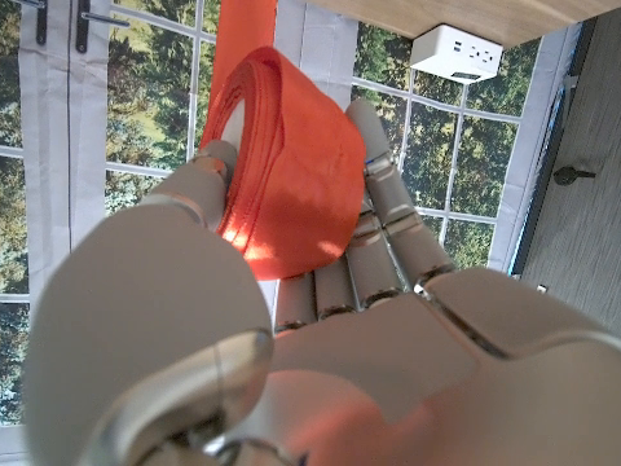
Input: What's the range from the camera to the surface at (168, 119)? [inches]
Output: 17.1
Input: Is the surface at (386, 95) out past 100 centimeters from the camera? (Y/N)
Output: N.
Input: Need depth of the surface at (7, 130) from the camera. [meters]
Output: 0.368
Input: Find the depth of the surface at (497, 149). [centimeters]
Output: 65.8
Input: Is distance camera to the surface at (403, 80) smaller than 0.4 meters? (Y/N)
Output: N.
